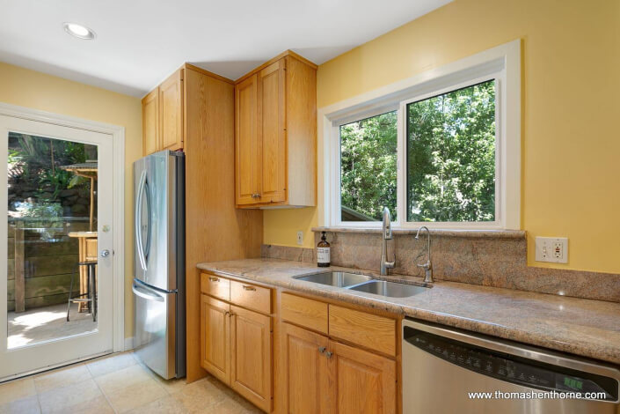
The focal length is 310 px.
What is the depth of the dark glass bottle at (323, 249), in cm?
221.1
